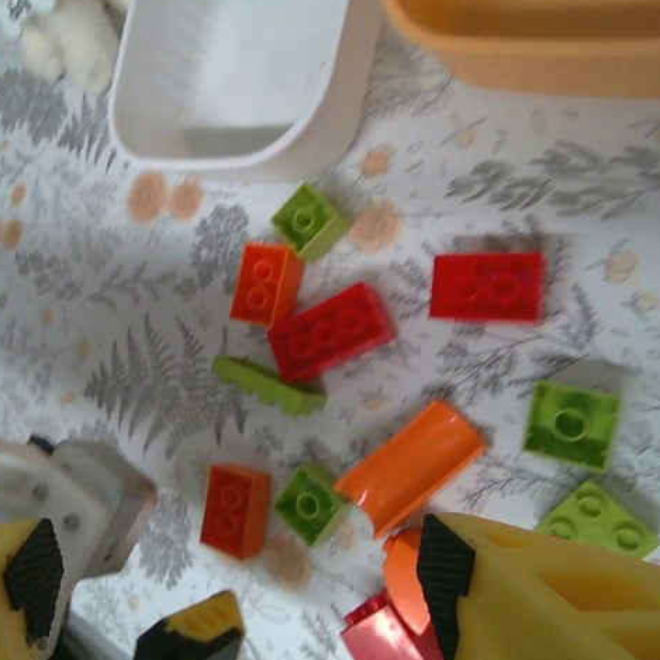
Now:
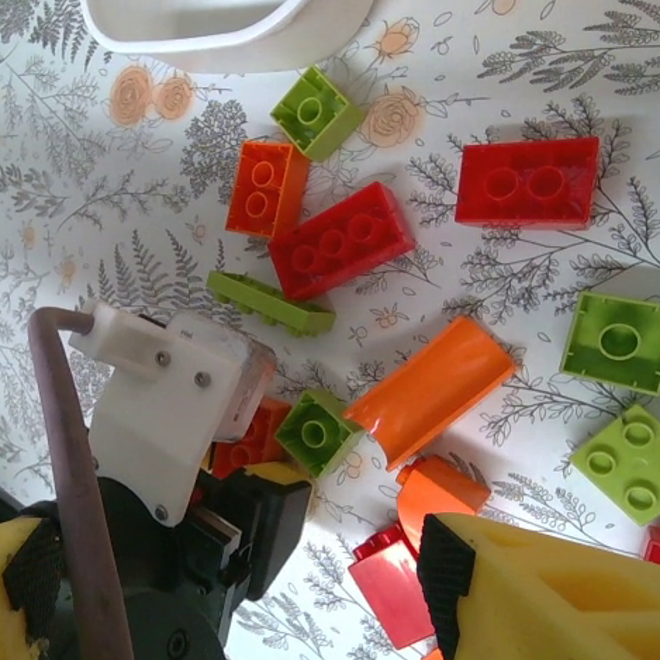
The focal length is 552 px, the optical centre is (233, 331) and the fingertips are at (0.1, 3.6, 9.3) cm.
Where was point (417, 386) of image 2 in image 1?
[399, 462]
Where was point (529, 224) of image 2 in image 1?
[492, 321]
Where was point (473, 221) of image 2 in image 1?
[444, 317]
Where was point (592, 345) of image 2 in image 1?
[548, 427]
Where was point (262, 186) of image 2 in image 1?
[262, 281]
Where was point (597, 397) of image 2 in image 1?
[557, 474]
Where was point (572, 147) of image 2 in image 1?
[521, 259]
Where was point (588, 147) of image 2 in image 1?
[535, 260]
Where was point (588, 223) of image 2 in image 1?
[540, 321]
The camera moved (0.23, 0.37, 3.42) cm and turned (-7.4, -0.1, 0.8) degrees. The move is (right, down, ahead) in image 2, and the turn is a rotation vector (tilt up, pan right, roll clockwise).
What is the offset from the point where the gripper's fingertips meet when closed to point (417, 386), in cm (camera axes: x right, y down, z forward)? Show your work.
In image 1: (399, 462)
Lens distortion: small
With the camera's turn undone = (399, 462) rotated by (7.4, 0.1, -0.8) degrees = (398, 386)
Parallax in x = 398 - 417 = -19 px
Pixels from centre = 398 - 233 = 165 px
Depth = (focal length * move right - pixels from centre * move ahead) / parallax = (552 * 0.23 - 165 * 3.42) / (-19) = (126.96 - 564.3) / (-19) = -437.34 / (-19) = 23.0 cm
Right of the camera = (x - centre x) * depth / focal length = (417 - 233) * 23.0 / 552 = 7.7 cm
Down from the camera = (y - centre y) * depth / focal length = (386 - 331) * 23.0 / 552 = 2.3 cm
Offset = (right, down, depth) - fingertips = (7.7, 2.3, 23.0) - (0.1, 3.6, 9.3) = (7.6, -1.3, 13.7) cm
If I closed now, would that point be between the fingertips? no
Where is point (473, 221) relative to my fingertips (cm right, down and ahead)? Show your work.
In image 1: (444, 317)
Lens distortion: small
With the camera's turn undone = (444, 317) rotated by (7.4, 0.1, -0.8) degrees = (447, 242)
Parallax in x = 447 - 473 = -26 px
Pixels from centre = 447 - 233 = 214 px
Depth = (focal length * move right - pixels from centre * move ahead) / parallax = (552 * 0.23 - 214 * 3.42) / (-26) = (126.96 - 731.88) / (-26) = -604.92 / (-26) = 23.3 cm
Right of the camera = (x - centre x) * depth / focal length = (473 - 233) * 23.3 / 552 = 10.1 cm
Down from the camera = (y - centre y) * depth / focal length = (221 - 331) * 23.3 / 552 = -4.6 cm
Offset = (right, down, depth) - fingertips = (10.1, -4.6, 23.3) - (0.1, 3.6, 9.3) = (10.0, -8.2, 14.0) cm
If I closed now, would that point be between the fingertips? no
